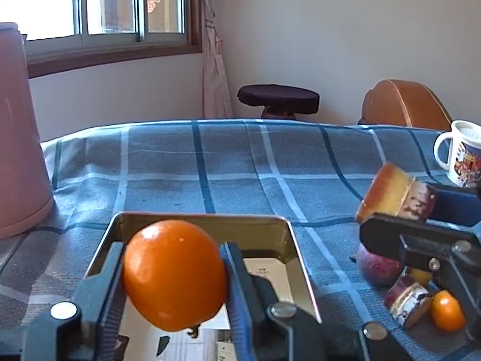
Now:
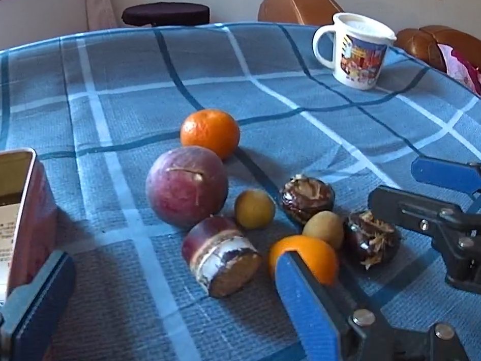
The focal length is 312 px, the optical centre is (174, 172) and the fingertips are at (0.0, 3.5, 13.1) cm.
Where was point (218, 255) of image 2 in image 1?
[415, 296]
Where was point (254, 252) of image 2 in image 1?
[431, 296]
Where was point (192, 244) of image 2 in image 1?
[396, 292]
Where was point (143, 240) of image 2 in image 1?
[353, 291]
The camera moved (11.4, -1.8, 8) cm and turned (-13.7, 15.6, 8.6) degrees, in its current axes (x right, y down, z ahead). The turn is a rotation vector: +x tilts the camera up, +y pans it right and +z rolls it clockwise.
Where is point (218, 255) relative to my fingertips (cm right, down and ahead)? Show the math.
In image 1: (415, 296)
Lens distortion: too large to triangulate
Depth by eye ≈ 14.3 cm
Right of the camera = (x − centre x) × depth / focal length = (218 − 174) × 14.3 / 312 = 2.0 cm
Down from the camera = (y − centre y) × depth / focal length = (255 − 172) × 14.3 / 312 = 3.8 cm
From the fingertips = (right, down, depth) − fingertips = (2.0, 3.8, 14.3) − (0.0, 3.5, 13.1) = (2.0, 0.3, 1.2) cm
Would the fingertips close on that exact spot? maybe
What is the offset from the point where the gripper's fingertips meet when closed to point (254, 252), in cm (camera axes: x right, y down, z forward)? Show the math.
In image 1: (431, 296)
Lens distortion: too large to triangulate
Depth by eye ≈ 14.4 cm
Right of the camera ≈ 3.9 cm
Down from the camera ≈ 3.8 cm
From the fingertips = (right, down, depth) − fingertips = (3.9, 3.8, 14.4) − (0.0, 3.5, 13.1) = (3.9, 0.3, 1.3) cm
Would the fingertips close on that exact spot? maybe
